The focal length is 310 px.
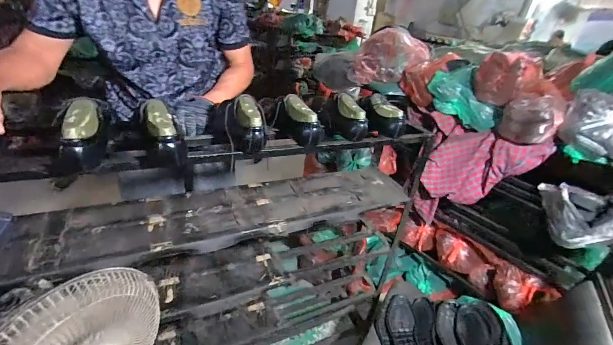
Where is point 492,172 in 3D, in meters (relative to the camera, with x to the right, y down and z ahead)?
(0.682, -0.001, 1.118)

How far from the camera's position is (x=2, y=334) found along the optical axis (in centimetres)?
36.7

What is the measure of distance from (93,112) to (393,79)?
1163 millimetres

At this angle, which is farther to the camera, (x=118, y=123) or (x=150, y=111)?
(x=118, y=123)

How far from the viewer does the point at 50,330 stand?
38.2 centimetres

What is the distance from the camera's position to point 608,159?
89.0 centimetres

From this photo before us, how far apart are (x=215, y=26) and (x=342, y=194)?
63.2cm

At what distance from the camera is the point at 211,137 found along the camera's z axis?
80.2 centimetres

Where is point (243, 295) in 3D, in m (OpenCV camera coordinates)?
(-0.189, 0.368, 0.917)

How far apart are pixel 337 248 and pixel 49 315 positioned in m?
1.282

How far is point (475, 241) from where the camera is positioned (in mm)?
1391

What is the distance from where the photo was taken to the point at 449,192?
1.178 meters

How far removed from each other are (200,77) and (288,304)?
1.155 meters

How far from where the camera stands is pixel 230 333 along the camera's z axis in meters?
1.058

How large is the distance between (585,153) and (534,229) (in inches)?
17.44

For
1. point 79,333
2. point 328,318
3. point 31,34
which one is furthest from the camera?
point 328,318

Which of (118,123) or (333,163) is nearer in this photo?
(118,123)

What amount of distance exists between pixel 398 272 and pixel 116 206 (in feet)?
4.567

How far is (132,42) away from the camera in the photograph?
77.1cm

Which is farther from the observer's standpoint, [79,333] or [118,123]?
[118,123]

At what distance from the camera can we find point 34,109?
77.8 cm

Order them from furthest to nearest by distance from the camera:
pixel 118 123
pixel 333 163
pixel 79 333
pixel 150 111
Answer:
pixel 333 163 → pixel 118 123 → pixel 150 111 → pixel 79 333

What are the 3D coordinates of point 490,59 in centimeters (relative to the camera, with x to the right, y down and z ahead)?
(66.5, -41.0, 110.6)
